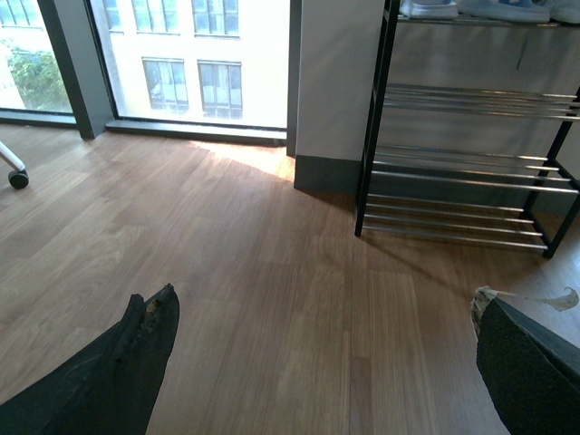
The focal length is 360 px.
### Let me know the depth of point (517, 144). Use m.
~1.084 metres.

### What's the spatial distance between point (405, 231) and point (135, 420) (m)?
~0.981 metres.

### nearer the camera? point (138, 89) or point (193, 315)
Point (193, 315).

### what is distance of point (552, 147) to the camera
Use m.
~1.059 metres.

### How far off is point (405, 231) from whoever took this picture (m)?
~0.993 metres.

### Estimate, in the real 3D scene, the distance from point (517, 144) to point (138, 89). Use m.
~1.523 metres.

